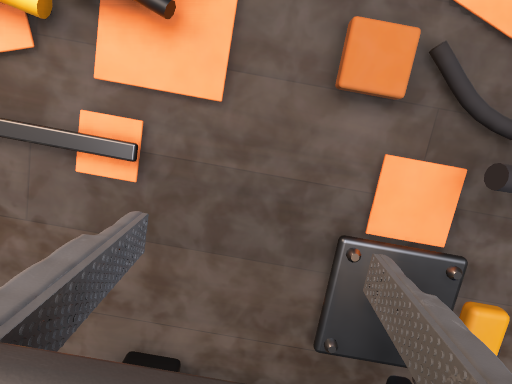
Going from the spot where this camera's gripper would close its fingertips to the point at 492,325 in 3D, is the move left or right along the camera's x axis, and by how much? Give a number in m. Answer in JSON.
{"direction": "right", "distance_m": 0.144}

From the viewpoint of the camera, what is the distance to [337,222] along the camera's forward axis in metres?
0.356

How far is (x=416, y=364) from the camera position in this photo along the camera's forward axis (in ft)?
0.452

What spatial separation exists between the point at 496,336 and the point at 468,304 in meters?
0.024

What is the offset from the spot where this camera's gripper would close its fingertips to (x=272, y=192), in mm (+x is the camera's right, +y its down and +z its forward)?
(15, -34, 146)

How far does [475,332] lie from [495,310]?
0.018 metres

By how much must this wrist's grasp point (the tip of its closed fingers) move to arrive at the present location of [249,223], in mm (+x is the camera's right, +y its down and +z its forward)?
(-8, -3, 152)

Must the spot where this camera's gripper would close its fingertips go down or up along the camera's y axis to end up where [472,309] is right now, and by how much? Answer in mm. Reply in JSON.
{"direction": "down", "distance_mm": 37}

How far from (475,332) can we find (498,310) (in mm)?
20

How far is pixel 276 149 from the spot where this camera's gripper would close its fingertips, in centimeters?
15.8

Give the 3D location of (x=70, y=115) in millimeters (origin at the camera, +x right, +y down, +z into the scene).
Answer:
(-177, -73, 340)

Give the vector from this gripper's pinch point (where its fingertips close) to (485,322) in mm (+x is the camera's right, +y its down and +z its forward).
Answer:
(139, 45, 12)

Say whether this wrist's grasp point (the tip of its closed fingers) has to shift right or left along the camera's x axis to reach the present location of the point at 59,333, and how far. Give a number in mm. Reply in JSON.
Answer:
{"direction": "left", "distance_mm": 66}

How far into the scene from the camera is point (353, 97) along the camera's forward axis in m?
0.331

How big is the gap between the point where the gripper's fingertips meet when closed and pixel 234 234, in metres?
0.157

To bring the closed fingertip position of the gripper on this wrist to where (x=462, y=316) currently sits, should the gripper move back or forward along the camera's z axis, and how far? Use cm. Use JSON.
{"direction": "forward", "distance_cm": 2.0}

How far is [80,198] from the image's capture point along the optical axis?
0.356 metres

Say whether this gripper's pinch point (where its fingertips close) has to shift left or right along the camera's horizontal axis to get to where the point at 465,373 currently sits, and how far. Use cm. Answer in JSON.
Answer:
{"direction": "right", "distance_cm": 6.4}

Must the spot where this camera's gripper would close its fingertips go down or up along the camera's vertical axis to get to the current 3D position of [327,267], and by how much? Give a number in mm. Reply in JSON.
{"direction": "down", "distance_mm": 43}

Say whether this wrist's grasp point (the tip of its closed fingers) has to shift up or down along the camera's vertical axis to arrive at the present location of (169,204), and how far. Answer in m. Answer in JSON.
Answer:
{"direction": "up", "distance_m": 0.022}
